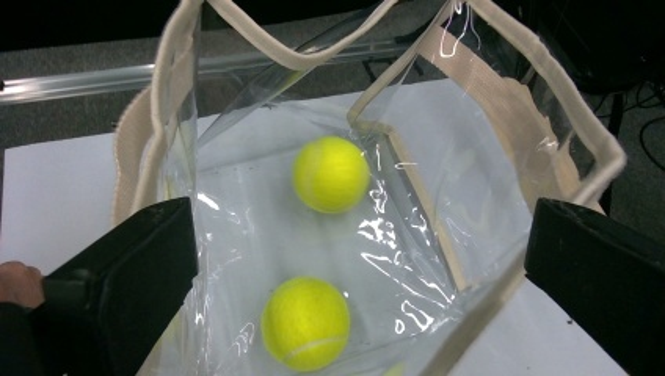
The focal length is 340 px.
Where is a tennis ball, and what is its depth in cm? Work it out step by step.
Position in the image: (306, 318)
Edge pixels: (261, 324), (348, 324)
Size in the image = 348 - 261 = 87 px
Real size: about 6.5 cm
Depth = focal length * real size / size in the image = 340 * 6.5 / 87 = 25.4 cm
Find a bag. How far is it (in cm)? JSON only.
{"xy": [480, 137], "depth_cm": 39.0}
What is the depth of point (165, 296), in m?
0.07
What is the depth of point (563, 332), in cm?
31.0
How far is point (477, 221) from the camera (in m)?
0.35
